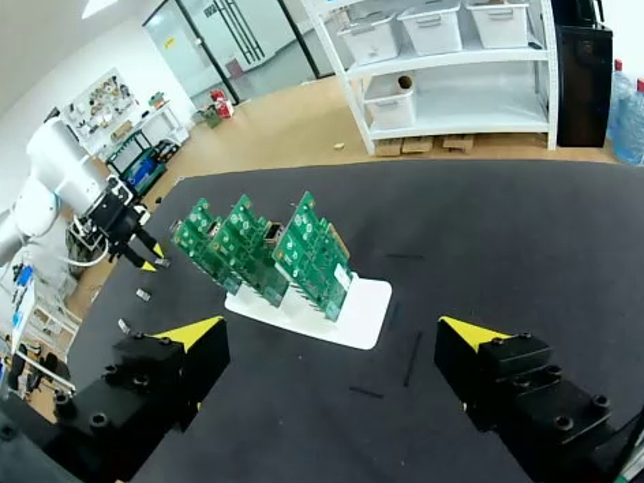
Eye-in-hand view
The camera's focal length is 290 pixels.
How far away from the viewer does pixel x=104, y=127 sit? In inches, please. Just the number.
116.7
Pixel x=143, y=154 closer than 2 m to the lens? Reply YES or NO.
NO
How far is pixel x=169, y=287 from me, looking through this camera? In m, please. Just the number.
0.500
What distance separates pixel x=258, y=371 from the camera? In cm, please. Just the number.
31.3
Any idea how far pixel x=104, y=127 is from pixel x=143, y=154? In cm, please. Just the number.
78.6
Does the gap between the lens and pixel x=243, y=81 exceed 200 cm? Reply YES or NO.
YES
